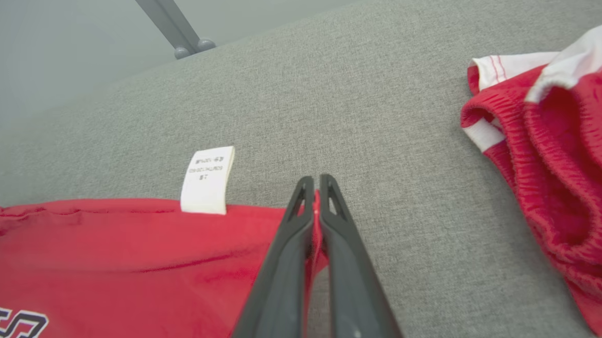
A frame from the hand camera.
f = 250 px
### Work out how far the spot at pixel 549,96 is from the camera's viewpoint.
The camera is 0.113 m from the spot at pixel 549,96.

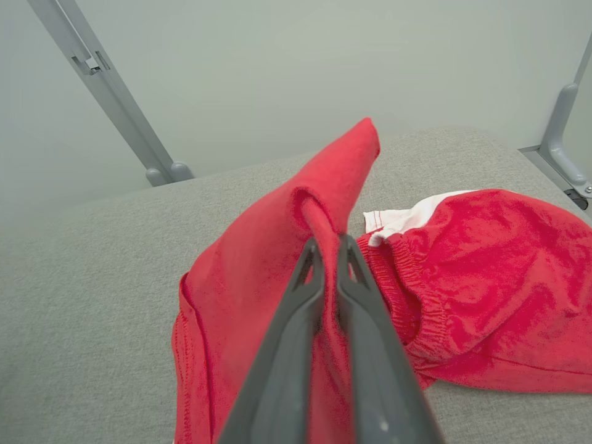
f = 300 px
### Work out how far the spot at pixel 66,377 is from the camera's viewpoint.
The camera is 0.271 m from the spot at pixel 66,377.

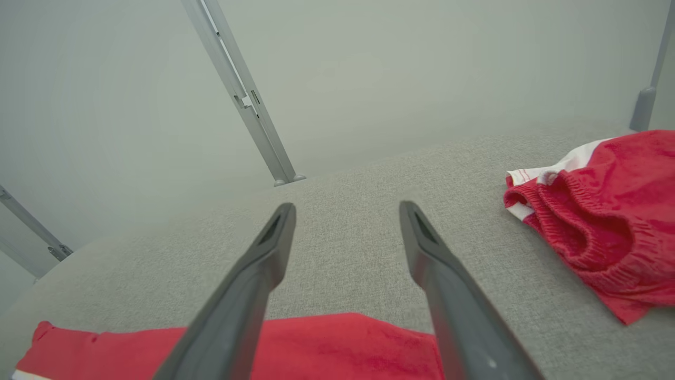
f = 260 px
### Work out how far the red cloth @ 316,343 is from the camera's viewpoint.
The camera is 0.188 m from the red cloth @ 316,343.

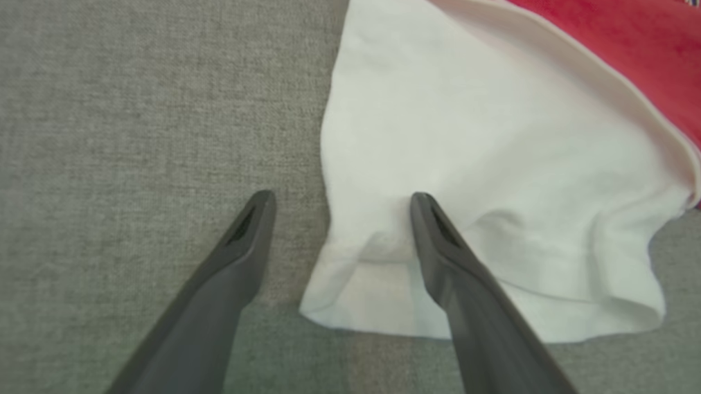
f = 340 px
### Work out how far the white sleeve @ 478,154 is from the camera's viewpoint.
The camera is 0.118 m from the white sleeve @ 478,154.

